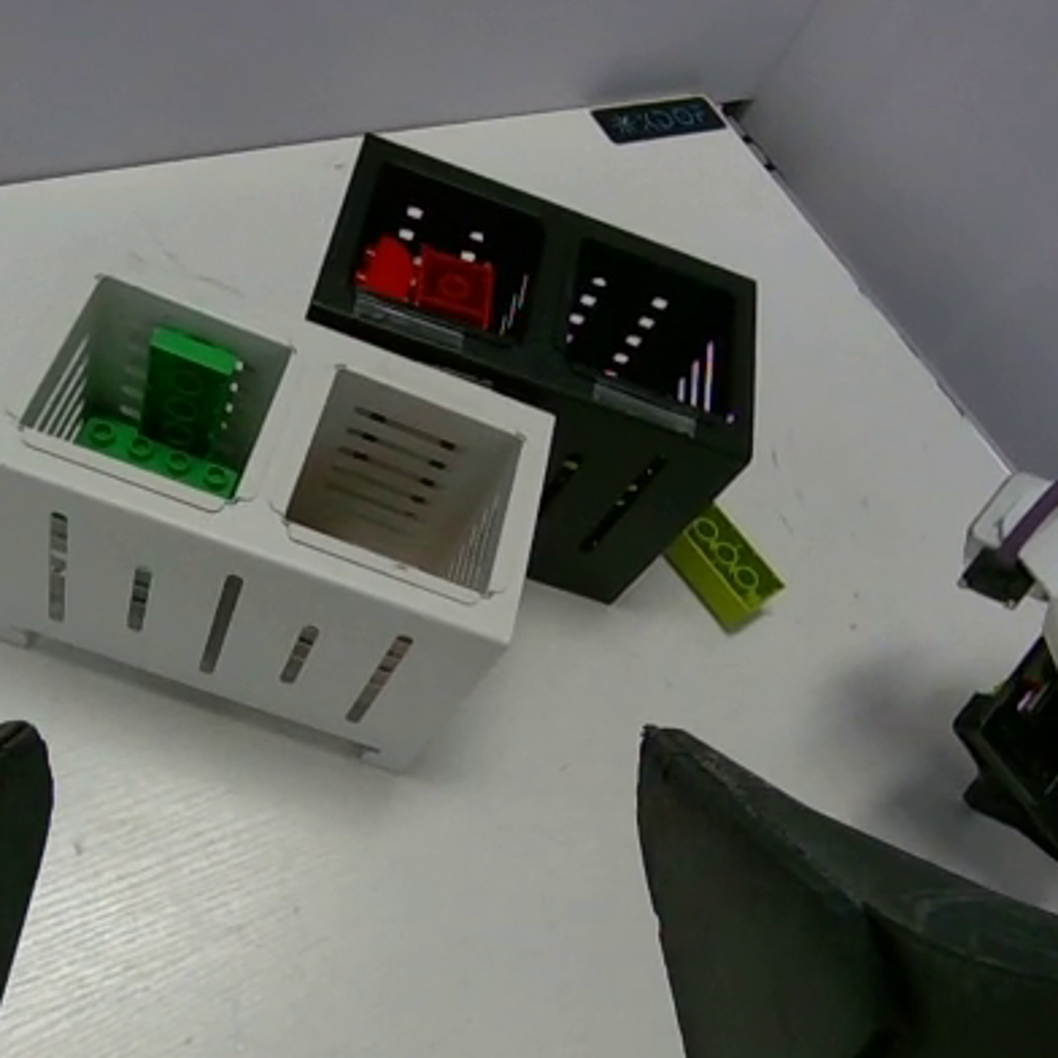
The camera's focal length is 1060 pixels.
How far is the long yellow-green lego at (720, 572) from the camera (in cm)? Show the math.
Physical span: about 4.0 cm
Endpoints: (695, 593), (751, 546)
Apparent span = sqrt((751 - 695)^2 + (593 - 546)^2) = 73 px
Depth = focal length * physical span / apparent span = 1060 * 4.0 / 73 = 58.1 cm
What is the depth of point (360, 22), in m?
0.58
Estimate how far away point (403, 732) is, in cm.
43.1
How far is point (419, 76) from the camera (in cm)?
63.3
